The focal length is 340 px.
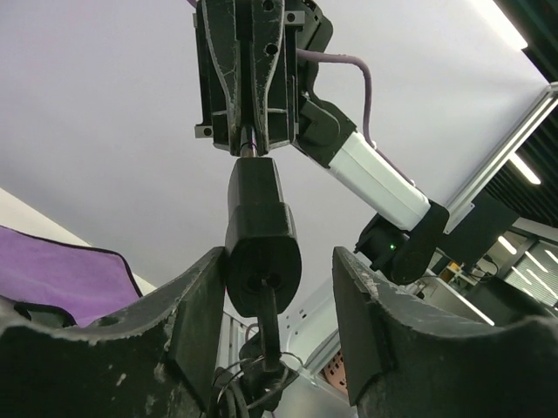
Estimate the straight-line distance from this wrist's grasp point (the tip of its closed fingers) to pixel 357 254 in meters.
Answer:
0.402

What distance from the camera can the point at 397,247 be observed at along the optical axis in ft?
1.592

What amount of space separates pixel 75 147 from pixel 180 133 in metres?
0.218

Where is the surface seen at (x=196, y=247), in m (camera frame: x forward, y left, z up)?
(0.790, 0.204, -0.092)

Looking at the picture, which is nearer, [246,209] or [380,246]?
[246,209]

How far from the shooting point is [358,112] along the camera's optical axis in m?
0.761

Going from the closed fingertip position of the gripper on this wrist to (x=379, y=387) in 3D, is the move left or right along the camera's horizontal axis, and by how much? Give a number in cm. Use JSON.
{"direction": "right", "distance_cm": 2.3}

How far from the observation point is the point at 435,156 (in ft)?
2.669

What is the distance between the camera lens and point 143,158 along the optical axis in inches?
28.70

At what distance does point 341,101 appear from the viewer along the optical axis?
2.460 feet

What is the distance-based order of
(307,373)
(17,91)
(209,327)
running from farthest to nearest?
(307,373) > (17,91) > (209,327)

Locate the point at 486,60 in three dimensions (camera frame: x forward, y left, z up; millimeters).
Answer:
(771, -462, 339)

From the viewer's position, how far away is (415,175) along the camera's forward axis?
0.818 meters

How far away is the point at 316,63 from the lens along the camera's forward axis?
327mm

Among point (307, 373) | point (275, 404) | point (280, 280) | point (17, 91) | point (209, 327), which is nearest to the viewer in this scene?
point (209, 327)

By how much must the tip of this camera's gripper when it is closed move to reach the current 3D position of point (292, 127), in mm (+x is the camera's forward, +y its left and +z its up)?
(104, -8, 79)

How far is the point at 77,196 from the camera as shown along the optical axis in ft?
2.393

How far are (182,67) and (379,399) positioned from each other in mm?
743

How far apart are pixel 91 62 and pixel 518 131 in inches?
37.74

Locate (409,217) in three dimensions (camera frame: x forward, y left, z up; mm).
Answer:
(465, -171, -12)

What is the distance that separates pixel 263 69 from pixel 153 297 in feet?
0.536

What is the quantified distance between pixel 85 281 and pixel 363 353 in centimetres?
60.2

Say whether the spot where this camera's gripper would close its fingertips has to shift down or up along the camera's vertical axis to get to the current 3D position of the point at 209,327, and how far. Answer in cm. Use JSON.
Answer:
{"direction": "down", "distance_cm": 1.8}

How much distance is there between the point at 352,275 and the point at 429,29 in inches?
31.93

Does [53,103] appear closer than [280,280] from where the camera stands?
No

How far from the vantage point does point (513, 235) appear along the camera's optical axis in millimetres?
4222

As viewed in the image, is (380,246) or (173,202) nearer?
(380,246)
